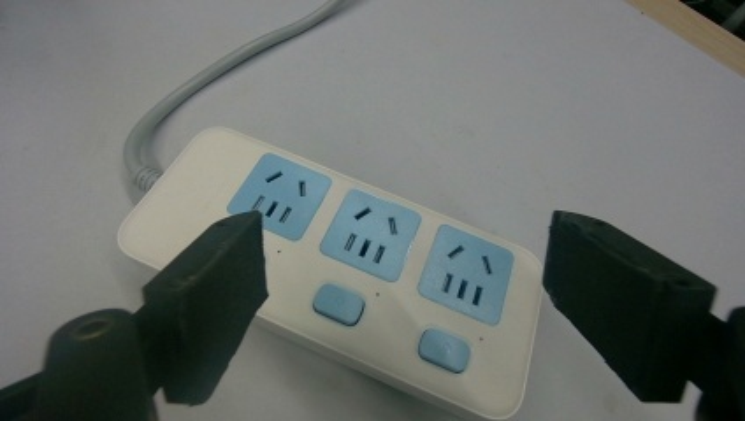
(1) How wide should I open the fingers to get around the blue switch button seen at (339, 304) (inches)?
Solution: 0.5
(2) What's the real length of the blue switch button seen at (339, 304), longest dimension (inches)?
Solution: 0.7
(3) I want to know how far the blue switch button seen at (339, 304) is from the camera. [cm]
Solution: 14.1
